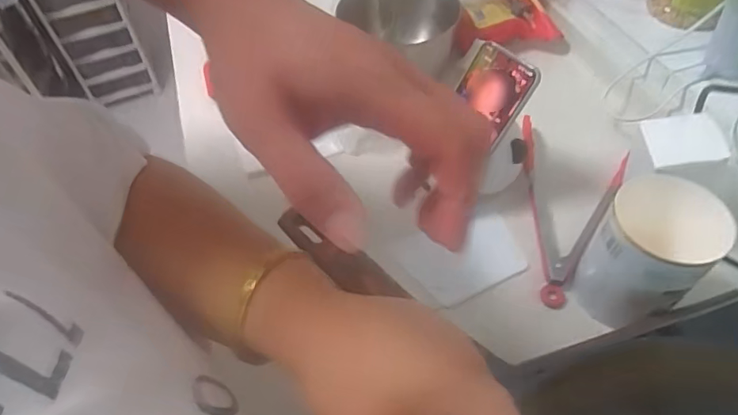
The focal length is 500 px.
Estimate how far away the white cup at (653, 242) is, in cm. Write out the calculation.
Edge pixels: (584, 311), (706, 188)
Physical size ≈ 15.6 cm
Size in the image = √((706 − 584)² + (311 − 188)²) = 173 px
Depth = focal length × physical size ÷ size in the image = 500 × 15.6 ÷ 173 = 45.1 cm
